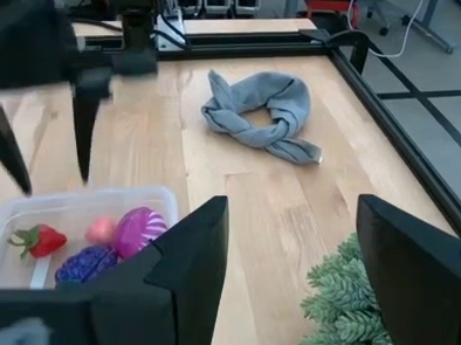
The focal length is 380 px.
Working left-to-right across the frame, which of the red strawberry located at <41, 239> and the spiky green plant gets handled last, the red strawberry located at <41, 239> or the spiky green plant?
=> the spiky green plant
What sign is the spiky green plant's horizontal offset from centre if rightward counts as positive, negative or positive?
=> positive
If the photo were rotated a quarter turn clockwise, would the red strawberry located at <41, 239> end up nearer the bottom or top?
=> top
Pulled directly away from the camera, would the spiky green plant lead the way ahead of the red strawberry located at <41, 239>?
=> no
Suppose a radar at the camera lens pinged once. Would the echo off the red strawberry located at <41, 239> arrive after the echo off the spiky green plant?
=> yes
